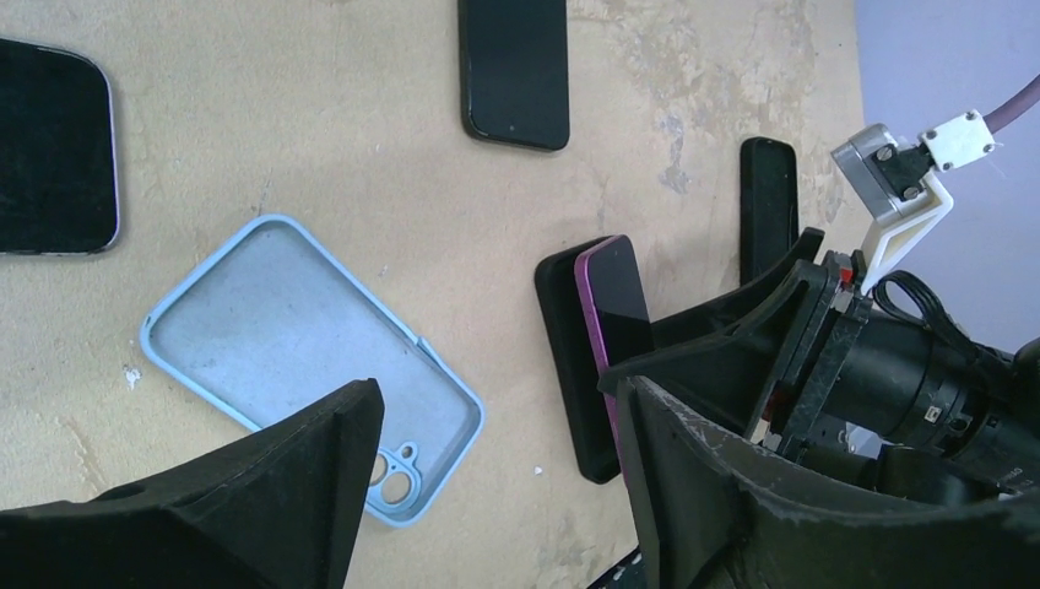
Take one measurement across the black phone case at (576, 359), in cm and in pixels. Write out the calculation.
Physical span ~ 14.5 cm
Opposite edges: (569, 249), (584, 476)
Span in the image = sqrt((584 - 569)**2 + (476 - 249)**2) = 227 px
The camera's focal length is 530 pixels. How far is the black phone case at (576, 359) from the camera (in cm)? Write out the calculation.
Depth = focal length * physical span / span in the image = 530 * 14.5 / 227 = 33.9 cm
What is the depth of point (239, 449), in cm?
9.1
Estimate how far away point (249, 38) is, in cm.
21.7
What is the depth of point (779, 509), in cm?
5.9
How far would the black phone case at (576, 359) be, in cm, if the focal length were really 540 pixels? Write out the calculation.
Depth = focal length * physical span / span in the image = 540 * 14.5 / 227 = 34.5 cm
